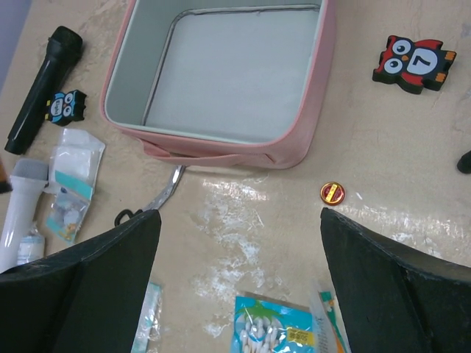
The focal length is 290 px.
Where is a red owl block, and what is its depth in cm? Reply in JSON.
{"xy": [417, 65], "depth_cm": 30.1}
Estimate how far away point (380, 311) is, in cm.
8.5
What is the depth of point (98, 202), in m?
0.430
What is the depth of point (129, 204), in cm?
41.1
